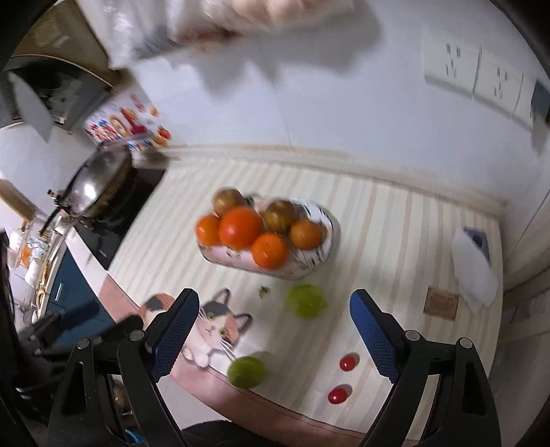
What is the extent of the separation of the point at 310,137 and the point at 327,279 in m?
0.293

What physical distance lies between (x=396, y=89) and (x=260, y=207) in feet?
1.151

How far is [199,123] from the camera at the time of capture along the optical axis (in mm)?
500

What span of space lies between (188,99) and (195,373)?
24.12 inches

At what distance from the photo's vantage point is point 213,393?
29.3 centimetres

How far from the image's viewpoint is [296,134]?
0.427m

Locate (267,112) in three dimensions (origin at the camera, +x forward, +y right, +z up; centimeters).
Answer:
(39.8, -1.3, 25.5)

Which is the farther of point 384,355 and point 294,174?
point 294,174

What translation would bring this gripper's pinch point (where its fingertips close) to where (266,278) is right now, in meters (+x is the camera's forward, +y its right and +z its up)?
(0.254, -0.013, -0.045)

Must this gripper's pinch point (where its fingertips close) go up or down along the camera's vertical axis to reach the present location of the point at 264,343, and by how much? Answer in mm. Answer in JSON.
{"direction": "down", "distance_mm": 150}

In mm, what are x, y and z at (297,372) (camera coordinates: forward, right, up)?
(288, 39, -223)

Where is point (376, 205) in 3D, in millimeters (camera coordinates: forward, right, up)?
(396, 211, 57)

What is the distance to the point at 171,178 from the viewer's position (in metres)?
0.621

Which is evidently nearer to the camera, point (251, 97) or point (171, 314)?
point (171, 314)

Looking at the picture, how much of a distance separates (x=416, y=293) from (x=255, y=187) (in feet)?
1.351

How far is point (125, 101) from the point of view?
47.5cm

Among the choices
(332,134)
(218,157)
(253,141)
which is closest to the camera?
(332,134)

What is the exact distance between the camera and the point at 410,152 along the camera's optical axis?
0.329m

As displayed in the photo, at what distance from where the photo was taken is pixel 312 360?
11.54 inches

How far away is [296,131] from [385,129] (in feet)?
0.620

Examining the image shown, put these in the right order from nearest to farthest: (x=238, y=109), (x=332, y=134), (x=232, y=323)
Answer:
(x=232, y=323), (x=332, y=134), (x=238, y=109)

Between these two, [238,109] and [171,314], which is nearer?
[171,314]

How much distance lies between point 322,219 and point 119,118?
82.8cm

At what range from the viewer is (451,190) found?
0.329m

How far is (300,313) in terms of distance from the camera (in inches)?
11.84

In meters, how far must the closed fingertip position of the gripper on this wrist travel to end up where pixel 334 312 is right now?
0.237

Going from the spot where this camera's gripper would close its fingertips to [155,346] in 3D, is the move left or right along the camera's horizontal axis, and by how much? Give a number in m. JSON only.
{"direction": "left", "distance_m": 0.046}
